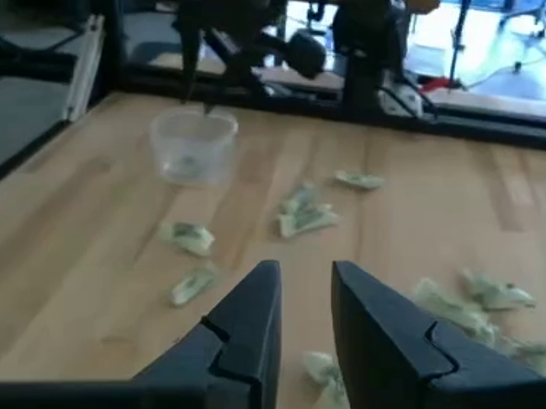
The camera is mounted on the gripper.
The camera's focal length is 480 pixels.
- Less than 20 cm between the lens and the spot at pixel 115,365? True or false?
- false
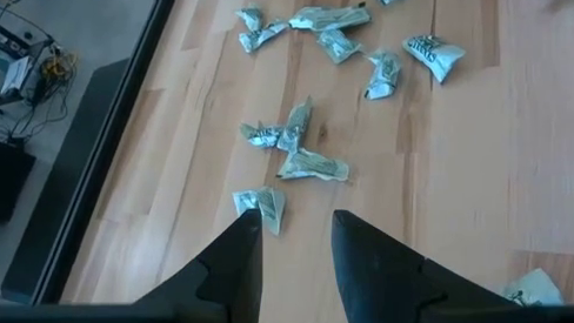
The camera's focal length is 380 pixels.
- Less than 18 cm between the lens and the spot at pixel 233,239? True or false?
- true
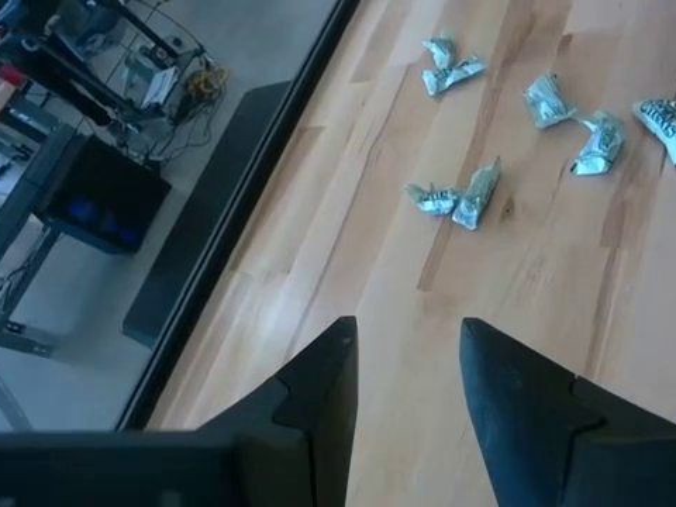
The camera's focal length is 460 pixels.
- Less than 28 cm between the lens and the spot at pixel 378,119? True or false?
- false
